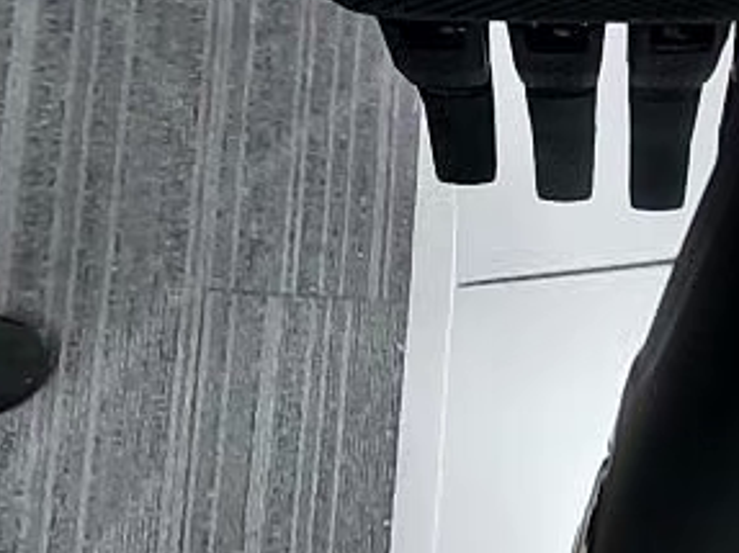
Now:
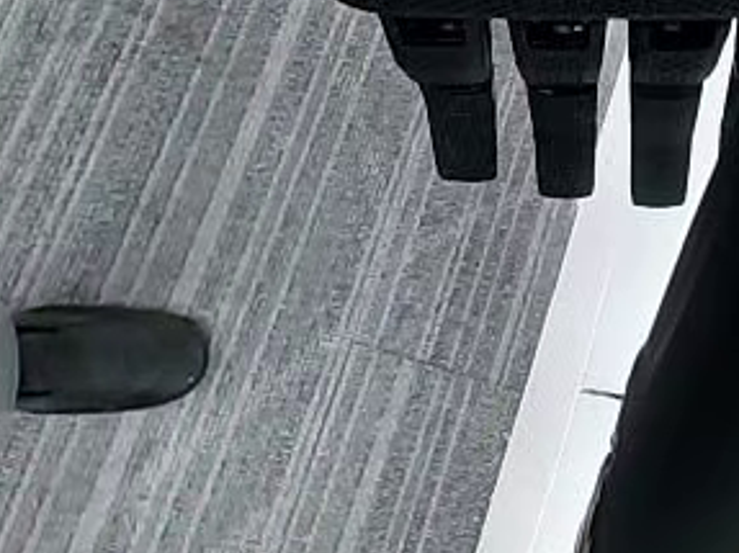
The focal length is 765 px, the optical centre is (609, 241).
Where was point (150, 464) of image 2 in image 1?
[15, 458]
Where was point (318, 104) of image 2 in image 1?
[90, 42]
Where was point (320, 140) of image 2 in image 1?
[104, 81]
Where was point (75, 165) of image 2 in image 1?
out of view
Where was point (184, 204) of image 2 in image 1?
out of view
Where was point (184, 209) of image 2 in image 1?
out of view
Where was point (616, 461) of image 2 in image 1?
on the gripper
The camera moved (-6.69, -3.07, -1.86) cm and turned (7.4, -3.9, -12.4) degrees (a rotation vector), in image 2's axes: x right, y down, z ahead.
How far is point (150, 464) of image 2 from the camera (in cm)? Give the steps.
In image 1: (15, 458)
Lens distortion: small
With the camera's turn undone = (15, 458) rotated by (-7.4, 3.9, 12.4) degrees = (34, 427)
Parallax in x = 34 - 150 = -116 px
Pixels from centre = 34 - 609 = -575 px
Depth = (focal length × move right - pixels from centre × move ahead) / parallax = (765 × (-6.69) - (-575) × (-1.86)) / (-116) = (-5117.85 - 1069.5) / (-116) = -6187.35 / (-116) = 53.3 cm
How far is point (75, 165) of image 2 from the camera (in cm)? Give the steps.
In image 1: out of view, so can't triangulate
Depth ≈ 51.9 cm
